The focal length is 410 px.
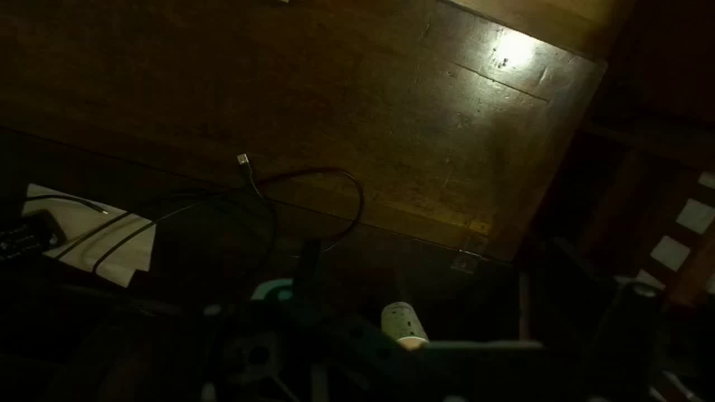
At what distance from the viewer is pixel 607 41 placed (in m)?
0.569

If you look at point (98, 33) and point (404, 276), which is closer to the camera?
point (98, 33)

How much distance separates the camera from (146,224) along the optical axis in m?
0.608

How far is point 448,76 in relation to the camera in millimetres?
567

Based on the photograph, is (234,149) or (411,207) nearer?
(234,149)

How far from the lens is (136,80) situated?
53.9cm

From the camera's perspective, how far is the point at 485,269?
0.688 meters

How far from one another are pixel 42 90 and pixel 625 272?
126.1 cm

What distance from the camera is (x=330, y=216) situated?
0.630 metres

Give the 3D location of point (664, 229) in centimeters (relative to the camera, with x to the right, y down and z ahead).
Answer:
(70.9, 6.0, 95.7)

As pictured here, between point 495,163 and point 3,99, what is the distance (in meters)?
0.678

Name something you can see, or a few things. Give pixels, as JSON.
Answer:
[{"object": "black cable", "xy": [361, 201]}]

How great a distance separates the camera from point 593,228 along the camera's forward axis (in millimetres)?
1160

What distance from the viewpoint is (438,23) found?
0.542 m

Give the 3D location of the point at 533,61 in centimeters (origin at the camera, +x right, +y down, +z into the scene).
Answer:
(24.0, -19.7, 56.7)

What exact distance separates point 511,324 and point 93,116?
2.257 ft

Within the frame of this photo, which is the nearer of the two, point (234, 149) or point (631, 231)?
point (234, 149)

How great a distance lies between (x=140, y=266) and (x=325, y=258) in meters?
0.285
